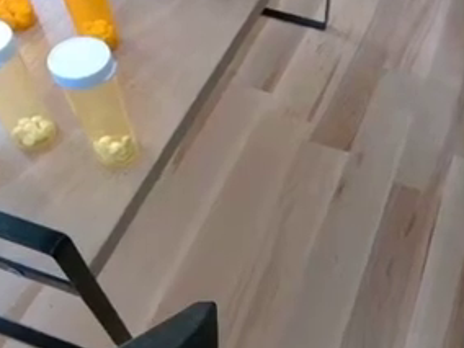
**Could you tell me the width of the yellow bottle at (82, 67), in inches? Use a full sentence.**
Side to side, the width of the yellow bottle at (82, 67) is about 0.8 in.

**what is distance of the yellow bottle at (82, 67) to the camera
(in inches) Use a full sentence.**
In this image, the depth of the yellow bottle at (82, 67) is roughly 8.6 in.

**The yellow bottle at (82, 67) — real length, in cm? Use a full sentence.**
Along its longest axis, the yellow bottle at (82, 67) measures 6.4 cm.

